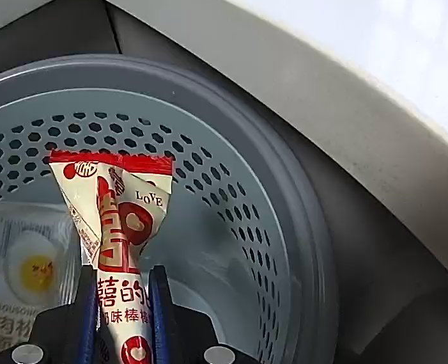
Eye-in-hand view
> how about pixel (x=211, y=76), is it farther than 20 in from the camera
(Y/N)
N
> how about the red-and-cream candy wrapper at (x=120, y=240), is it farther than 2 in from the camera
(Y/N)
Y
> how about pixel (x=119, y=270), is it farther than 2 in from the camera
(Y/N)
Y
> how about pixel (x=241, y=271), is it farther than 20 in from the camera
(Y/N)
N
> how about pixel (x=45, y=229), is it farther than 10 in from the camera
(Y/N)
N
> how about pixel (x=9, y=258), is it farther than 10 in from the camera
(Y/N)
N
